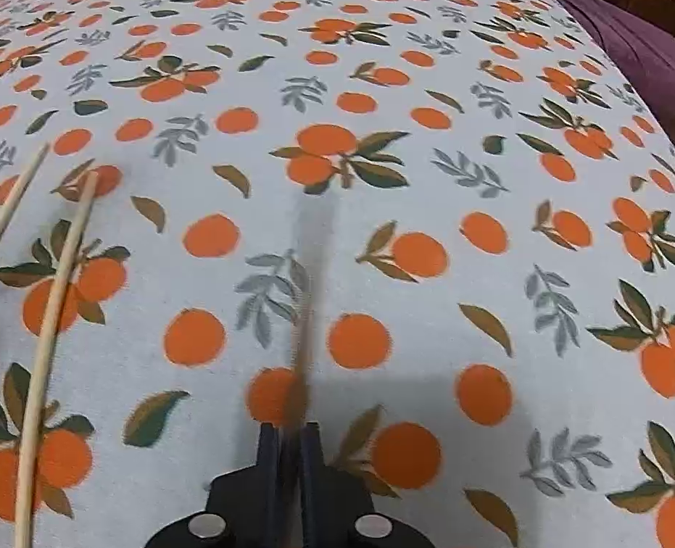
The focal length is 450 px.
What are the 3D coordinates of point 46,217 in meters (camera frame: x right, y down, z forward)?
(-0.126, -0.029, 0.165)

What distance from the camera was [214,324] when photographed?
144mm

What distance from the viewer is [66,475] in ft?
0.358

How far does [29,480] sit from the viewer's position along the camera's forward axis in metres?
0.105

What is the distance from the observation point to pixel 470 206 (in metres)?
0.187

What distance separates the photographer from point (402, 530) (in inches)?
2.94

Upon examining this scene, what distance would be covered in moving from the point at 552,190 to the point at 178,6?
0.301 metres

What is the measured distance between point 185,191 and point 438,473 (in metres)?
0.145

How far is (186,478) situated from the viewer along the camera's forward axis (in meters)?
0.115

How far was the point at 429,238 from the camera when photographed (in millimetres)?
174

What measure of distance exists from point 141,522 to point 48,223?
132 mm

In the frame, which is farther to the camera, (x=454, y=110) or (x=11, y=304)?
(x=454, y=110)

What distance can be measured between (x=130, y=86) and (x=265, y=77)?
7.9cm

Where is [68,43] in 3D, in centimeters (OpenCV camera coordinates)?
(-19.8, -18.8, 26.6)

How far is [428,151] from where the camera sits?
0.205 metres

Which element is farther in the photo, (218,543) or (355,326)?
(355,326)

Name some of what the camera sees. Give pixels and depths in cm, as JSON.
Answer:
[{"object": "blurred wooden chopstick", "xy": [301, 340], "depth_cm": 14.4}]

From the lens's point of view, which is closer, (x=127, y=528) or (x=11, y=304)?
(x=127, y=528)
